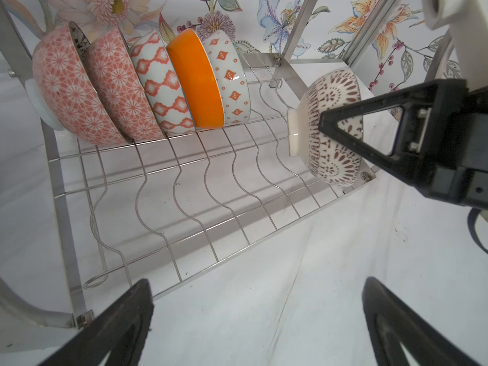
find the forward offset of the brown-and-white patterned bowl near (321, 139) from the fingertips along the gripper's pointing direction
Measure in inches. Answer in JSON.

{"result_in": 4.0}

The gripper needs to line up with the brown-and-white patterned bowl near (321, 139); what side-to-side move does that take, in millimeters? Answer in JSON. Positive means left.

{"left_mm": -50}

